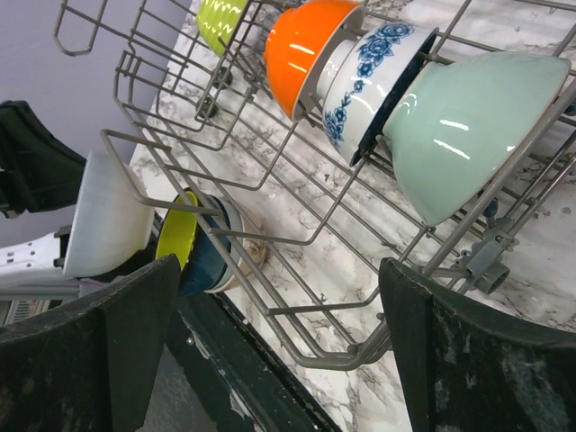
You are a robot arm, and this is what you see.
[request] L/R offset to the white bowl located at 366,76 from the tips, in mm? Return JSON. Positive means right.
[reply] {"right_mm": 57}
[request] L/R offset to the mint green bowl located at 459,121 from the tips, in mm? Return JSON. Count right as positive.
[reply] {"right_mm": 95}
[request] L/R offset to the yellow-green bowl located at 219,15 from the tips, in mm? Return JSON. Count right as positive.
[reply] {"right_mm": -79}
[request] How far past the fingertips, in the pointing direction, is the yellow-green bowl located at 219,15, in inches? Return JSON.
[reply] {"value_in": 15.1}
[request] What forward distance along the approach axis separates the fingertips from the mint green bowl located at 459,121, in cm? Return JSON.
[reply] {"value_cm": 7.7}
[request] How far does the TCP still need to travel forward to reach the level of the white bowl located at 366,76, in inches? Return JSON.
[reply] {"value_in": 5.5}
